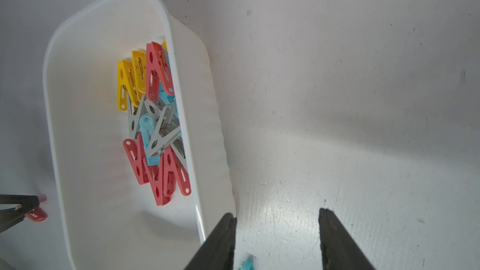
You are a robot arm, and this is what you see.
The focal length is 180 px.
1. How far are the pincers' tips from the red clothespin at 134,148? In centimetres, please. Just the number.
19
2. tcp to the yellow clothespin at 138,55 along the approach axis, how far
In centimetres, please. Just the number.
15
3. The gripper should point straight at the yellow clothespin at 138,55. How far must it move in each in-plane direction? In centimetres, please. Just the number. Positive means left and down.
14, -5
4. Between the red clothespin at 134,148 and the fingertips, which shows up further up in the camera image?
the red clothespin at 134,148
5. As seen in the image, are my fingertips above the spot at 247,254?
yes
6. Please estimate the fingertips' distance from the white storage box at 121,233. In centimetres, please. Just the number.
20
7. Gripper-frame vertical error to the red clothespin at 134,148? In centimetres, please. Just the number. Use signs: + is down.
5
